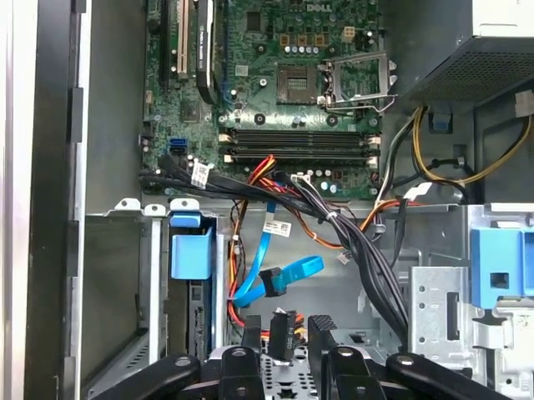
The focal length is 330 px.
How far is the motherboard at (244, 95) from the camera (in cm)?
33.4
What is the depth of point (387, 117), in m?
0.35
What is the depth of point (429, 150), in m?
0.35
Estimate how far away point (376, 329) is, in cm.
35.1
